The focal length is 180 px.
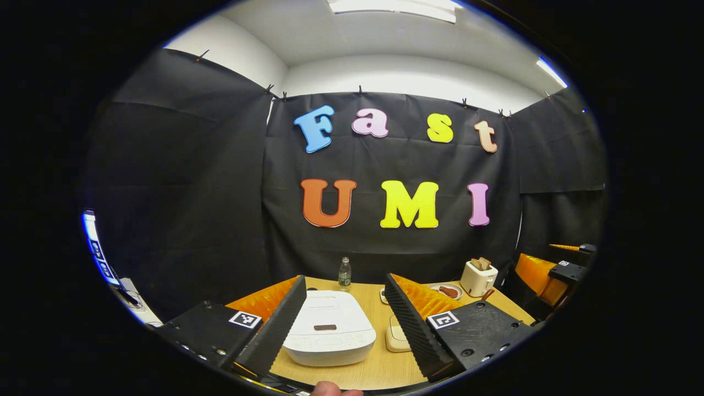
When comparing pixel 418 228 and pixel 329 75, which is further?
pixel 329 75

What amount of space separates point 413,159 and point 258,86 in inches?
44.07

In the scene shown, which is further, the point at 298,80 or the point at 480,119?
the point at 298,80

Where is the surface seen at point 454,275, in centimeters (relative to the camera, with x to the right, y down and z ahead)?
(63.0, 52.6, 83.9)

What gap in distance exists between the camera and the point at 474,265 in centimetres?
59.9

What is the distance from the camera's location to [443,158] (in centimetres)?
89.6

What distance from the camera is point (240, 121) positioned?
28.73 inches

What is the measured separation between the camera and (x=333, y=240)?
0.923m

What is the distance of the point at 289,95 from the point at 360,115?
0.646m

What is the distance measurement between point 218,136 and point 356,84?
105.2cm

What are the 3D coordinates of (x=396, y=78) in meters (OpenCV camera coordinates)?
(0.358, -1.085, 1.042)

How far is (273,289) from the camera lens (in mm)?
106

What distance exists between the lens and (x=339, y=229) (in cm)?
92.7

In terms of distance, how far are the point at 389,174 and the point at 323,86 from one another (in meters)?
0.965

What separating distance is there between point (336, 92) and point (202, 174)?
41.06 inches

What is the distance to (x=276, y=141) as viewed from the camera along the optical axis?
3.171ft

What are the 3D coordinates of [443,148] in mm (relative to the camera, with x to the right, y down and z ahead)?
(547, -345, 894)

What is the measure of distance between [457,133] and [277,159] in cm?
113.5

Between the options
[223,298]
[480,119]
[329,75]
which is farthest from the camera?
[329,75]

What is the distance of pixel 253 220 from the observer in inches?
33.51

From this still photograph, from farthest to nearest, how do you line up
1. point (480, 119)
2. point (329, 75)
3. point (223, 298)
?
point (329, 75) → point (480, 119) → point (223, 298)

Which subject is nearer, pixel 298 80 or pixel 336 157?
pixel 336 157

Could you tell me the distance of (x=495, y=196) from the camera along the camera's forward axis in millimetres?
797
